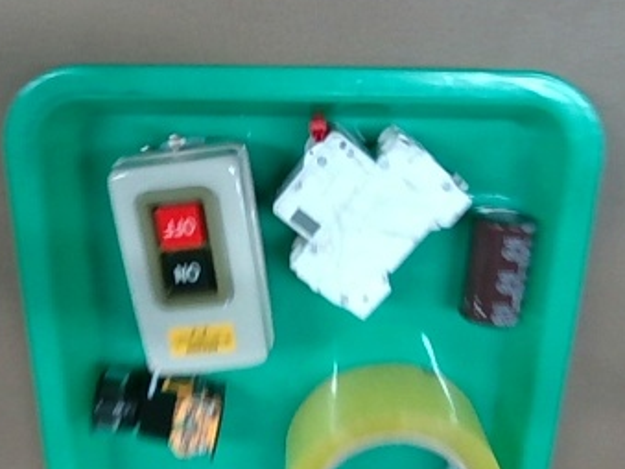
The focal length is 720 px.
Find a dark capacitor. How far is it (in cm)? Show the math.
Pixel: (500, 268)
Edges: (492, 326), (506, 209)
Apparent size = √((506 - 492)² + (326 - 209)²) = 118 px
Real size ≈ 5.5 cm
Depth = focal length · real size / apparent size = 720 · 5.5 / 118 = 33.6 cm
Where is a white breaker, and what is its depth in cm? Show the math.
Pixel: (369, 218)
Edges: (297, 274), (419, 145)
Apparent size = √((419 - 297)² + (274 - 145)²) = 178 px
Real size ≈ 7.7 cm
Depth = focal length · real size / apparent size = 720 · 7.7 / 178 = 31.1 cm
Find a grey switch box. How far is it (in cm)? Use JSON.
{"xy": [188, 261], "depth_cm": 30.6}
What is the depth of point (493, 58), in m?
0.316
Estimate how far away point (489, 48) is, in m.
0.315
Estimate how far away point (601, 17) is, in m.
0.308
